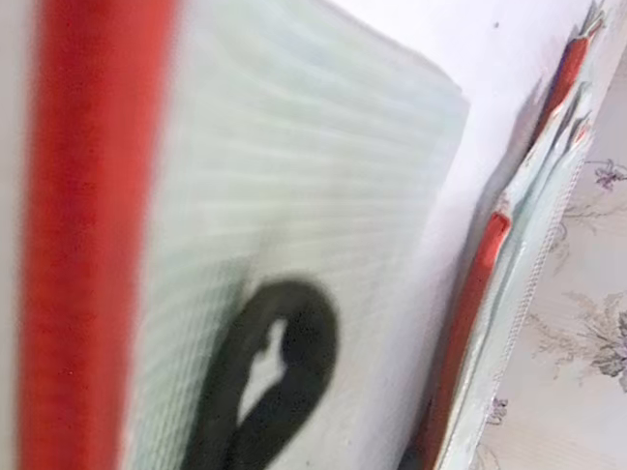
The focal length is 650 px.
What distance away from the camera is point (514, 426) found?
0.765 meters

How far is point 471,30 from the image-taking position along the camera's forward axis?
0.581 feet

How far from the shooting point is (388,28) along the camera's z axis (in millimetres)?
123

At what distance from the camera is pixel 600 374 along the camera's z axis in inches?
29.28

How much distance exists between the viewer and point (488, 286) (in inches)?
11.64

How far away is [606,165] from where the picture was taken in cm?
75.0

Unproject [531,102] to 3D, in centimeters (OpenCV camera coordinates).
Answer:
(7.4, -4.3, 30.2)

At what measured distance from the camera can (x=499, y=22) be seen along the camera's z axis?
20.3 cm

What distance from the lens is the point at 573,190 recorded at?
0.756 meters

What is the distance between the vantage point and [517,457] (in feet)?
2.507
